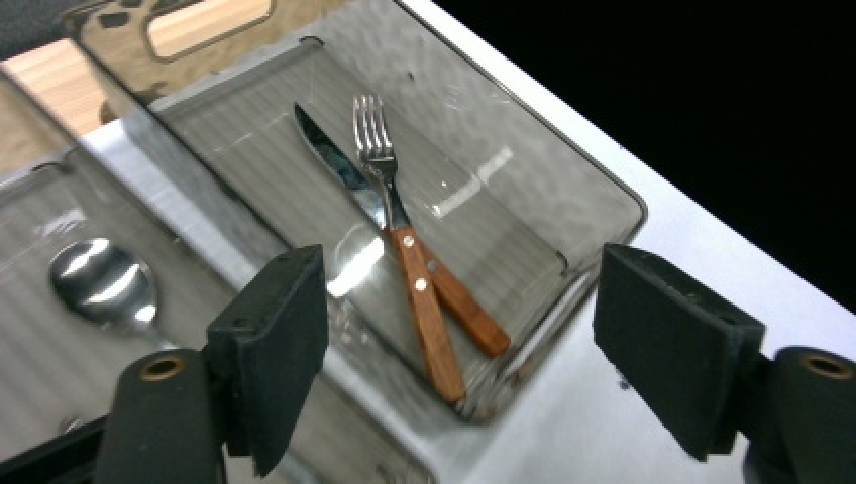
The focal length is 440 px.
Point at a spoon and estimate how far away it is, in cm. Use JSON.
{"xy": [99, 281], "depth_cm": 20.8}
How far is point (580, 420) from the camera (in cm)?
25.0
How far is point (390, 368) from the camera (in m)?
0.236
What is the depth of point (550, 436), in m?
0.242
